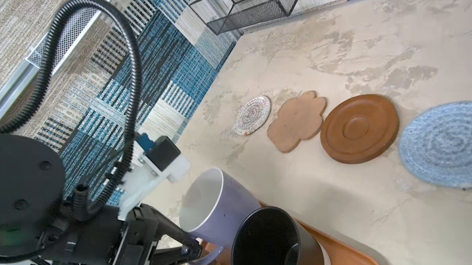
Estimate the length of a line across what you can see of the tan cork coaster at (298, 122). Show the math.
Actual size ≈ 12.1 cm
Opposite edges: (279, 150), (315, 94)
Size in the image = √((315 − 279)² + (150 − 94)²) = 67 px
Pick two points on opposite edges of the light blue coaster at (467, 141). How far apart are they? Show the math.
Actual size ≈ 10.2 cm
Opposite edges: (465, 101), (465, 188)
Size in the image = 188 − 101 = 87 px
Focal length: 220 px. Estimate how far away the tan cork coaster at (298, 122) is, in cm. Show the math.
Distance from the camera = focal length × actual size ÷ size in the image = 220 × 12.1 ÷ 67 = 39.7 cm
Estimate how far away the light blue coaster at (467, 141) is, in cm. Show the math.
Distance from the camera = focal length × actual size ÷ size in the image = 220 × 10.2 ÷ 87 = 25.8 cm
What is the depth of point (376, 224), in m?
0.27
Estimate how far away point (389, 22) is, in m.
0.40
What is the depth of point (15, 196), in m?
0.14
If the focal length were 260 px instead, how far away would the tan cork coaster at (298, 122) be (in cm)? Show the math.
Distance from the camera = focal length × actual size ÷ size in the image = 260 × 12.1 ÷ 67 = 47.0 cm
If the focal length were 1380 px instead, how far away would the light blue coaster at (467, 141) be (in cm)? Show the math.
Distance from the camera = focal length × actual size ÷ size in the image = 1380 × 10.2 ÷ 87 = 161.8 cm
